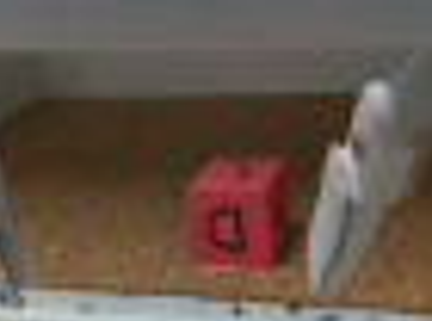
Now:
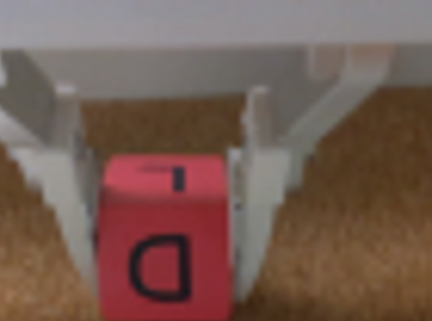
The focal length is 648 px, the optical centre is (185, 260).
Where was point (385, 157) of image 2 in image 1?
out of view
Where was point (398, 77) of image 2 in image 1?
out of view
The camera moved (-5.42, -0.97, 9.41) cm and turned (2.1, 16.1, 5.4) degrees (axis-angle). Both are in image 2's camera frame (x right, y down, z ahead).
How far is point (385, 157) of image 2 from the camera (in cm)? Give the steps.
In image 1: out of view, so can't triangulate
Depth by eye ≈ 31.3 cm
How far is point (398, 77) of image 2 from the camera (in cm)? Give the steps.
In image 1: out of view, so can't triangulate
Depth by eye ≈ 43.1 cm
